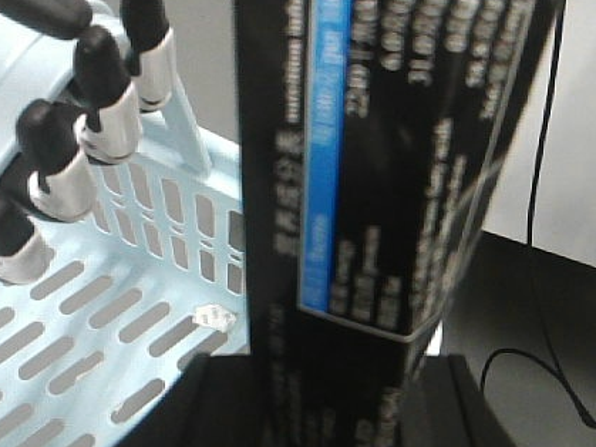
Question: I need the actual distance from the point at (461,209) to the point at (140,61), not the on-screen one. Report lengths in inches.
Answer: approx 7.0 inches

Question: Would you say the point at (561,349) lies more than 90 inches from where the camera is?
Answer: No.

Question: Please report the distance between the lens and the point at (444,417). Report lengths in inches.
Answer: Depth: 3.5 inches.

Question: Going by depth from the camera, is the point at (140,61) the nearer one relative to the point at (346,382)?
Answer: No.

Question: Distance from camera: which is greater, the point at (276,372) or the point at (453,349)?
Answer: The point at (453,349) is the farther one.

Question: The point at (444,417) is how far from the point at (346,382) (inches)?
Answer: roughly 0.8 inches

